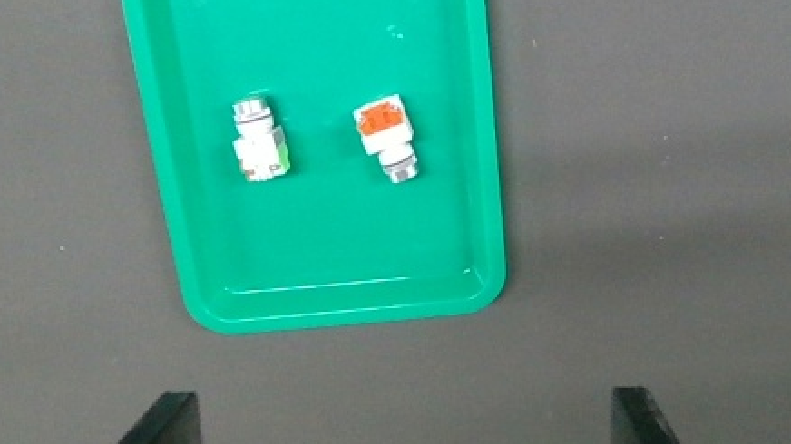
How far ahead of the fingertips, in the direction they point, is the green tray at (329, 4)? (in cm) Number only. 38.9
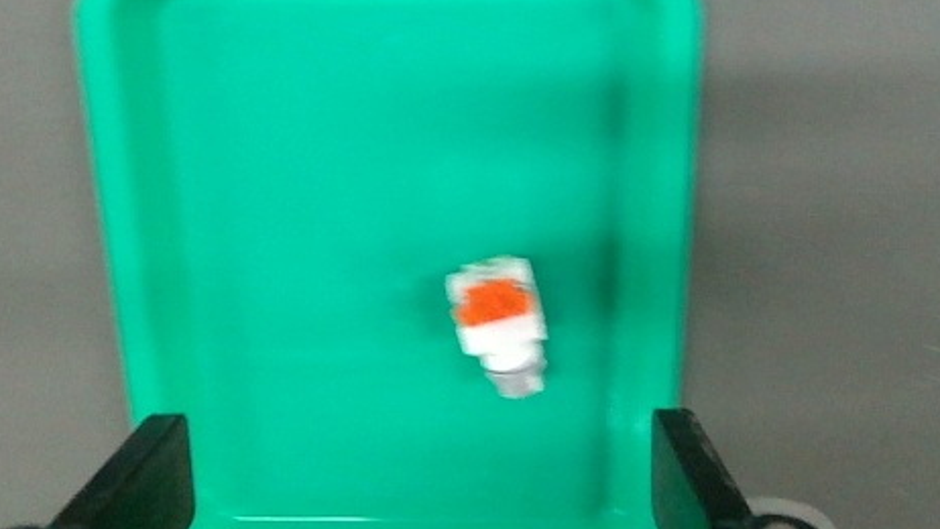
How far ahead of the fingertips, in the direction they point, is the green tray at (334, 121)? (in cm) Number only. 21.1
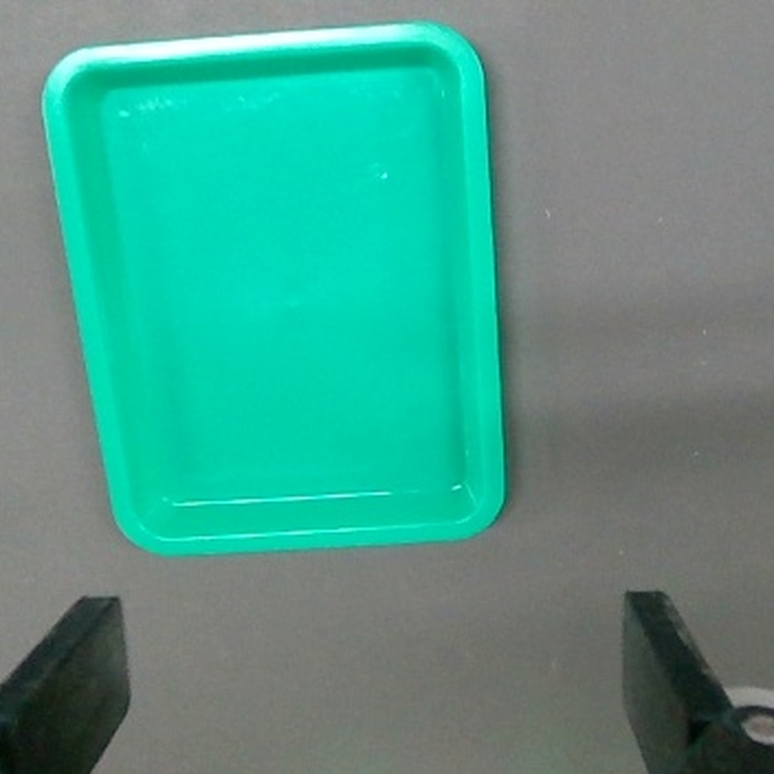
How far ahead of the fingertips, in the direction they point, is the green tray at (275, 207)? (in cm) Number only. 39.1
